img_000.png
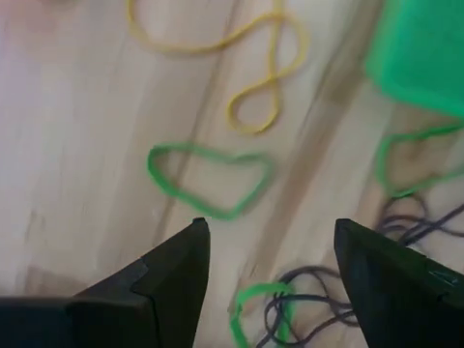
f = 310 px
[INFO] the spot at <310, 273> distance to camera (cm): 19.4
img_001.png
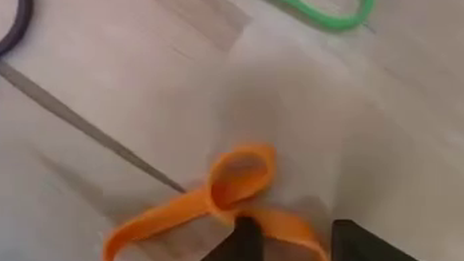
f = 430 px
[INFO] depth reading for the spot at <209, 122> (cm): 10.7
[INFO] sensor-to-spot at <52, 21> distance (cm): 10.8
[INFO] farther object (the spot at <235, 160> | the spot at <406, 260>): spot at <235, 160>
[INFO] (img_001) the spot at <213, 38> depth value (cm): 10.6
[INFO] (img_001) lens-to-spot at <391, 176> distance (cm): 10.5
